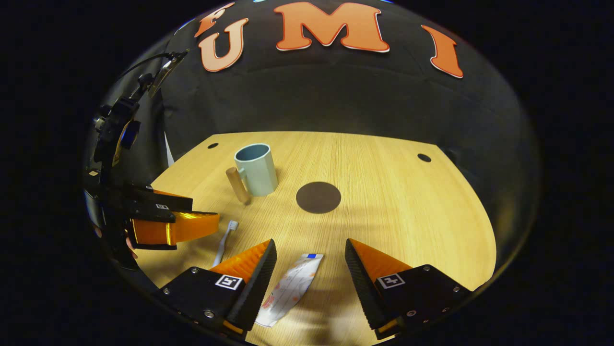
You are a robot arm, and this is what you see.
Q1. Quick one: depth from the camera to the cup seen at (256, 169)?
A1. I'd say 283 millimetres.

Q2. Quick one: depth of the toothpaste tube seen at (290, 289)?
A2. I'd say 161 millimetres.

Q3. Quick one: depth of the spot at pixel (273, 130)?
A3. I'd say 625 millimetres.

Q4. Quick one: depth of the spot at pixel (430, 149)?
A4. I'd say 453 millimetres.

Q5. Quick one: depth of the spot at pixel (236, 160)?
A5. I'd say 271 millimetres.

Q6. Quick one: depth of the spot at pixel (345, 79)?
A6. I'd say 393 millimetres.

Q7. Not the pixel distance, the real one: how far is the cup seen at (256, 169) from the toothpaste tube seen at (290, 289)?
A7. approx 243 millimetres

